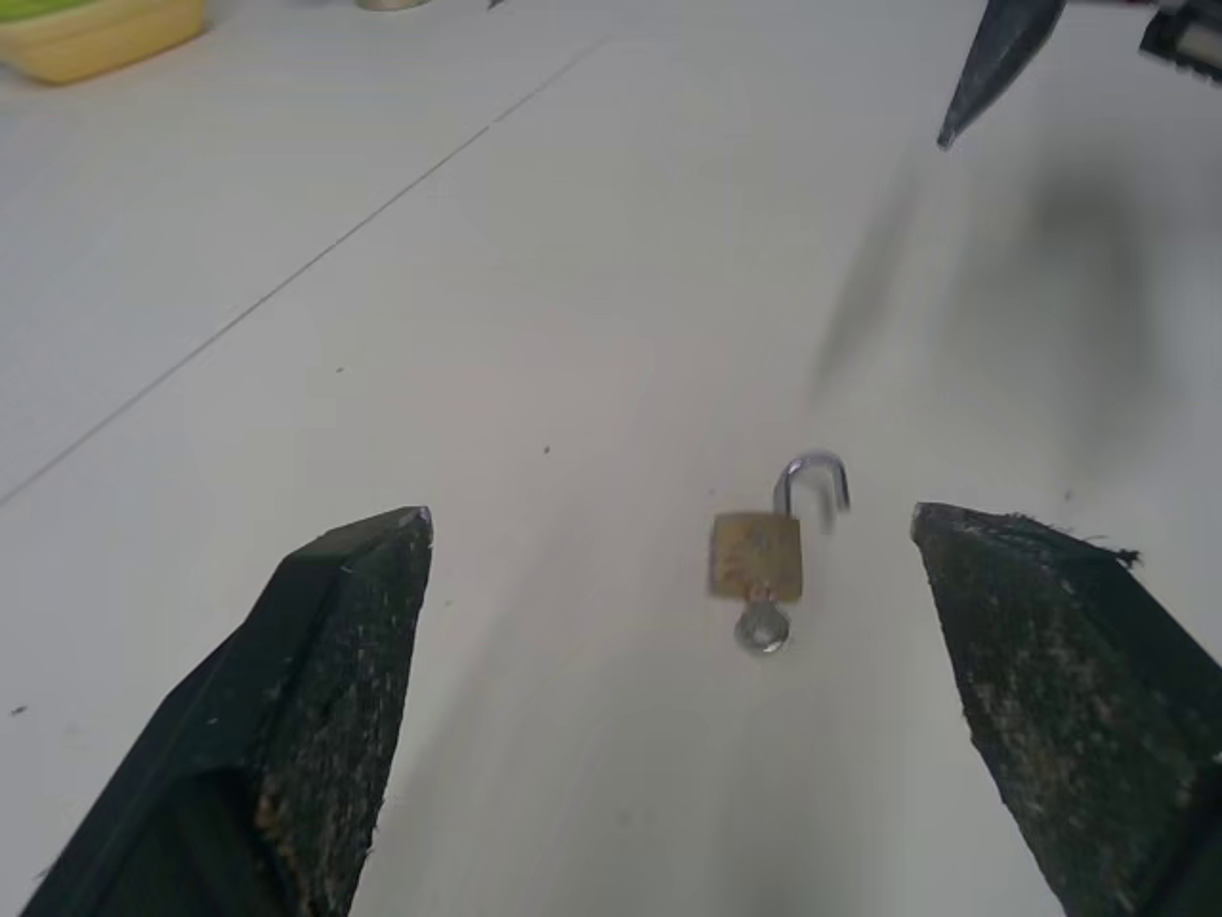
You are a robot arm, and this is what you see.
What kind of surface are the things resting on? A smooth, whitish flat surface
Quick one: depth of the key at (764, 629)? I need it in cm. 19 cm
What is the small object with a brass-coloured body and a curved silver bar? It is an open padlock.
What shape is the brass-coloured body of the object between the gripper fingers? Roughly square
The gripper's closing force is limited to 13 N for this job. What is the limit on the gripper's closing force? The closing force is limited to 13 N.
